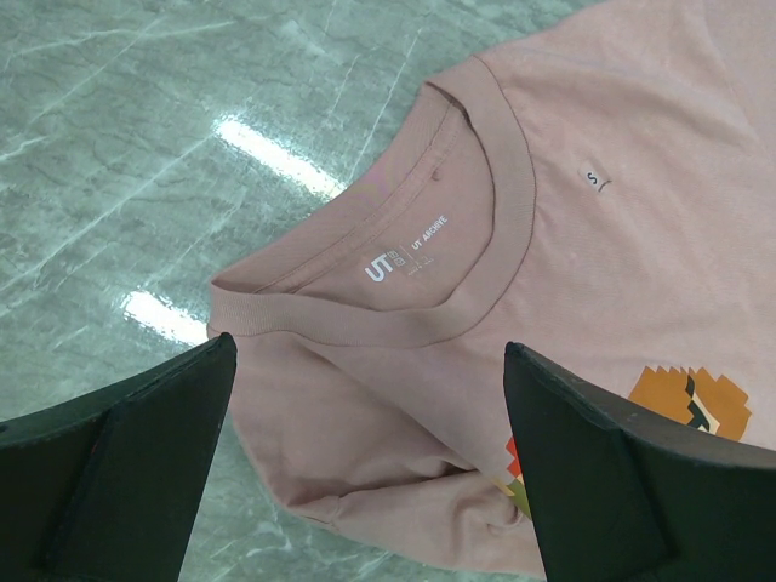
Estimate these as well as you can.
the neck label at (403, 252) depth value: 25.1 cm
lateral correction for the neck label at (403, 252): right
